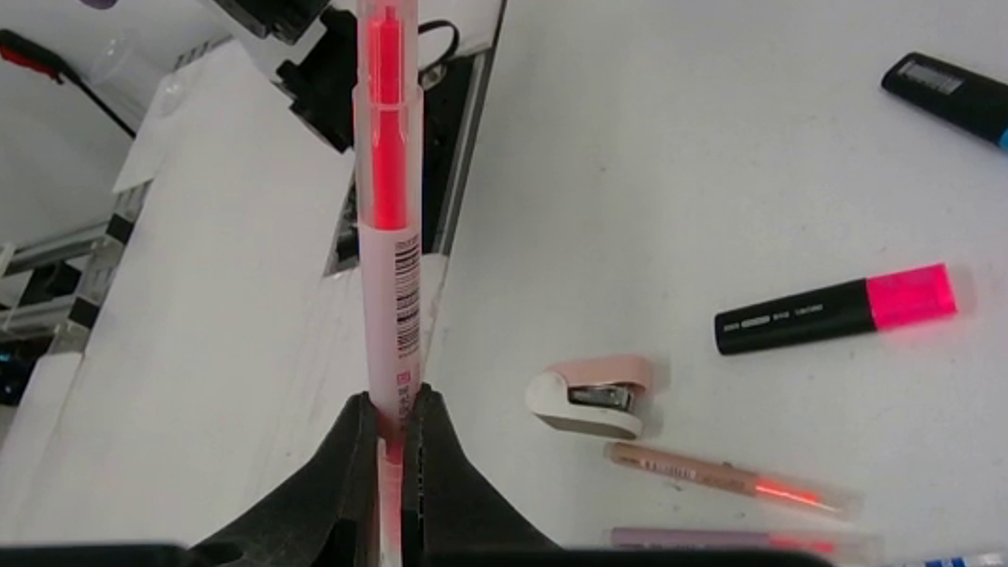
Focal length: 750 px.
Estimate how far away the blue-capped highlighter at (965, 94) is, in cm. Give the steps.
Actual size ≈ 2.7 cm
Opposite edges: (951, 125), (975, 74)
Size in pixels = √((975 − 951)² + (125 − 74)²) = 56 px
Depth = focal length × actual size ÷ size in pixels = 750 × 2.7 ÷ 56 = 36.2 cm
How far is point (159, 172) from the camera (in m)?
0.945
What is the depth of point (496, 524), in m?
0.083
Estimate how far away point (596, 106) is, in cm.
53.1
